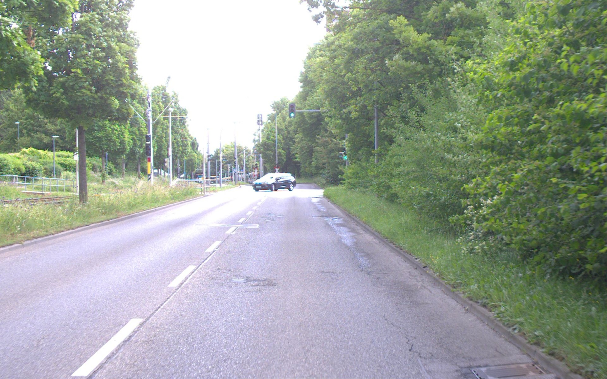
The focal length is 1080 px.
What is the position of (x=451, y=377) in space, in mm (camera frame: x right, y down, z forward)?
(1143, 1458, 8260)

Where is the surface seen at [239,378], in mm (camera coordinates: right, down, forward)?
(-461, 1425, 8040)

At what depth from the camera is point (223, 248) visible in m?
21.4

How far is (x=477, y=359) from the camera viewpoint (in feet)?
29.5

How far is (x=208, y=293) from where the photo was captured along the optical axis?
45.1 ft

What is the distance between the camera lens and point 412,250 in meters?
19.3

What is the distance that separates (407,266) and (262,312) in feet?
20.7

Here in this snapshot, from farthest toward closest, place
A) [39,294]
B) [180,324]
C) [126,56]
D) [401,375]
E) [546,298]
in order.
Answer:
[126,56]
[39,294]
[180,324]
[546,298]
[401,375]

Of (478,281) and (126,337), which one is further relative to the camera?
(478,281)

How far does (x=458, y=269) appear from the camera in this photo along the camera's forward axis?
1371 cm

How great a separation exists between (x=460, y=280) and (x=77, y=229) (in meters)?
14.2

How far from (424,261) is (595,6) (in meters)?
8.29

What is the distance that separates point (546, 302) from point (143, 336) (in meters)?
3.70

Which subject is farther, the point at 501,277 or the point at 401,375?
the point at 501,277

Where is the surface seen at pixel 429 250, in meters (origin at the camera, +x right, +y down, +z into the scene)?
(2.10, 1.06, 17.82)

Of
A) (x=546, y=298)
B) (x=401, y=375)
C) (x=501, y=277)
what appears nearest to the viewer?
(x=401, y=375)

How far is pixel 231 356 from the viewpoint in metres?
9.04

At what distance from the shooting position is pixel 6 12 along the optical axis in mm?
20378

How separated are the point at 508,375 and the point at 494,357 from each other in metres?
0.80

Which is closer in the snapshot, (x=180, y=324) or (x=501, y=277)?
(x=180, y=324)

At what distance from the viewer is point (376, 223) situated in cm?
2891

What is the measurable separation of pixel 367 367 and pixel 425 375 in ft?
1.72

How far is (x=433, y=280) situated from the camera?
15.2 metres
